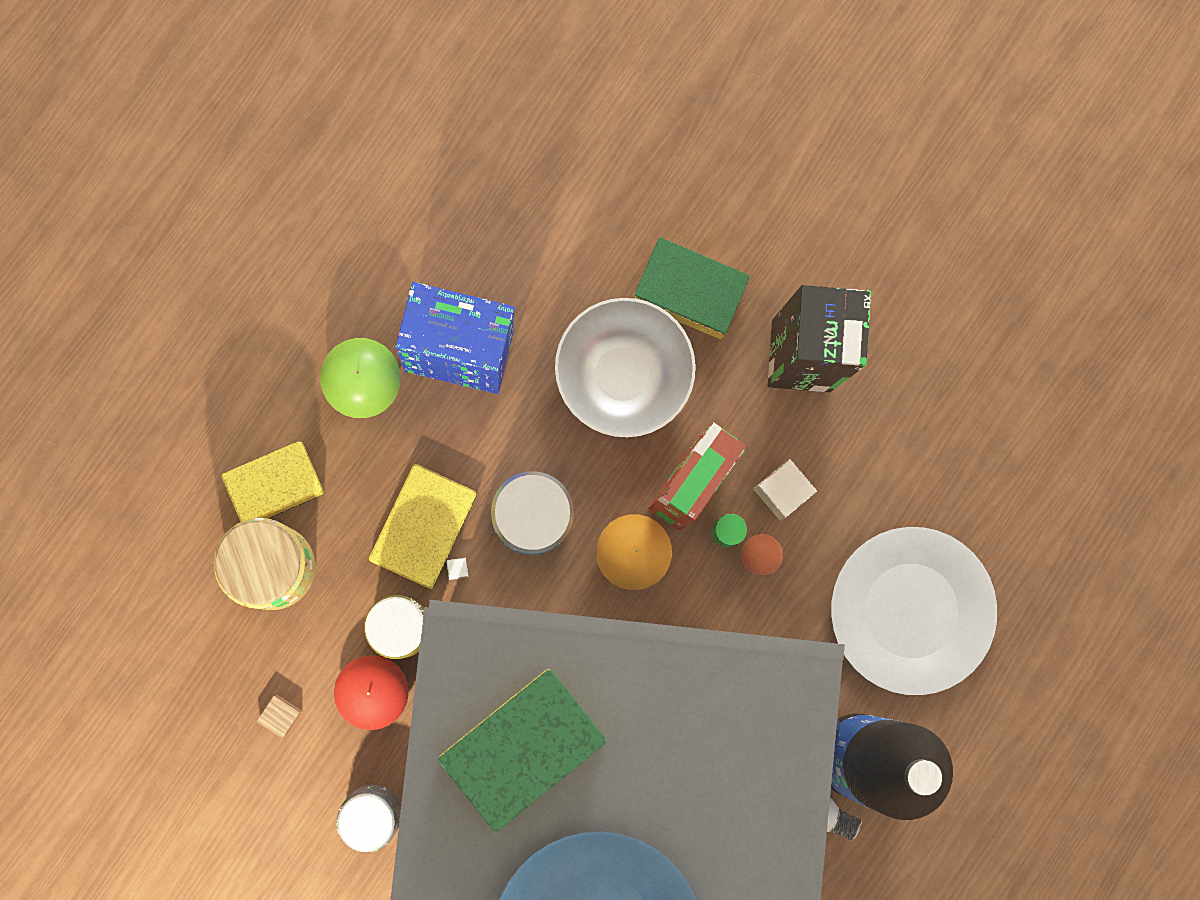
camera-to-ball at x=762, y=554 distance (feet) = 6
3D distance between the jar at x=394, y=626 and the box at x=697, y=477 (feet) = 1
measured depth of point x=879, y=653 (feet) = 6
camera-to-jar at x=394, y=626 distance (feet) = 6
